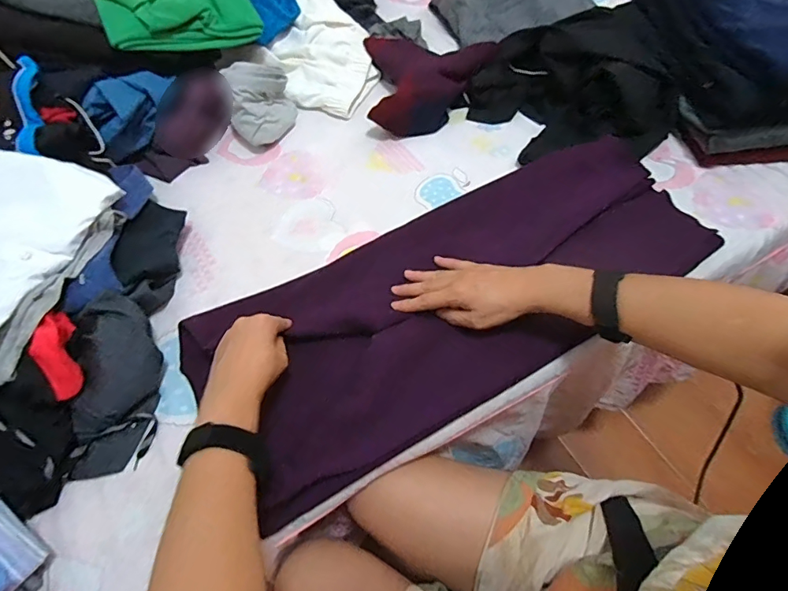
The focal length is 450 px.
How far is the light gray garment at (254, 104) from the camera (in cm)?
69.8
